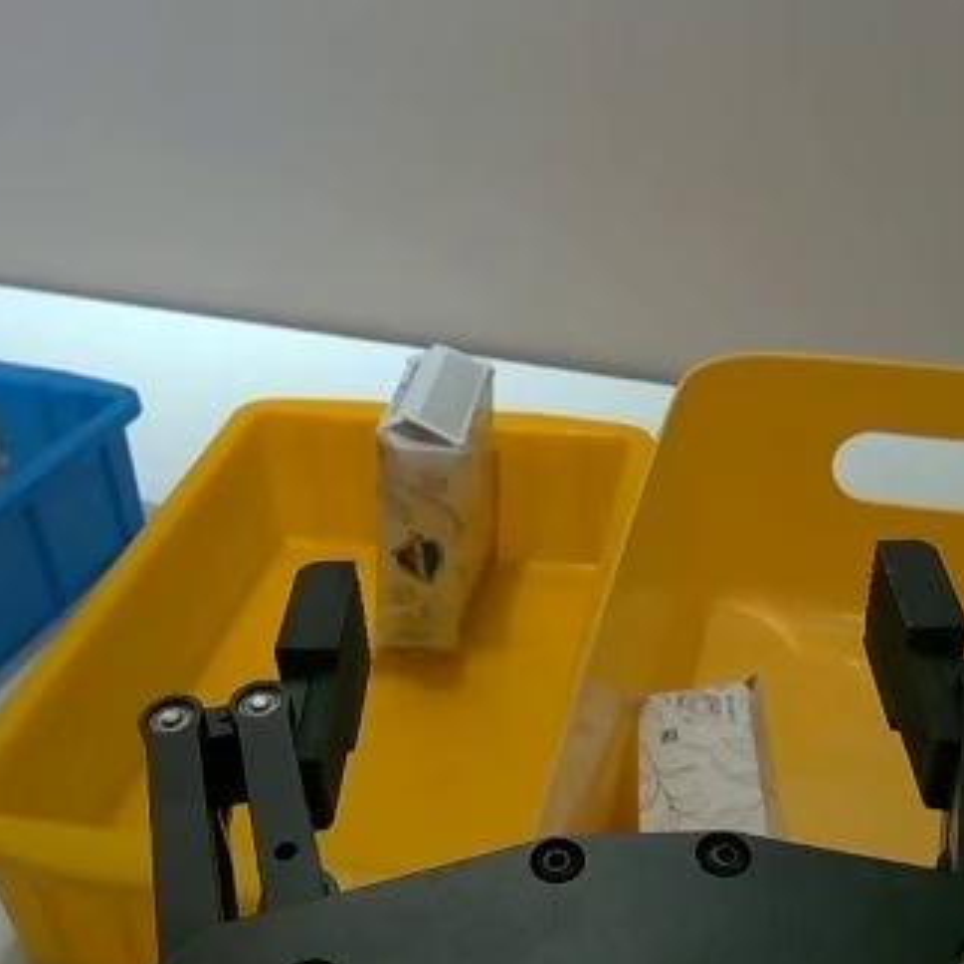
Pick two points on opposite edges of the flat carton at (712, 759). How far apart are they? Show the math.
Real size: about 3.6 cm
Edge pixels: (640, 759), (762, 759)
Size in pixels = 762 - 640 = 122 px
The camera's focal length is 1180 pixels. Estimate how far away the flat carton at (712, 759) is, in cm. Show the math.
Distance from the camera = focal length * real size / size in pixels = 1180 * 3.6 / 122 = 34.8 cm
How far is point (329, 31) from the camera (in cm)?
63.1
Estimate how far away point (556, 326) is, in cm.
68.7
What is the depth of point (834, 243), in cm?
60.6
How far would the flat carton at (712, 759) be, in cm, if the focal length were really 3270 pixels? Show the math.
Distance from the camera = focal length * real size / size in pixels = 3270 * 3.6 / 122 = 96.5 cm
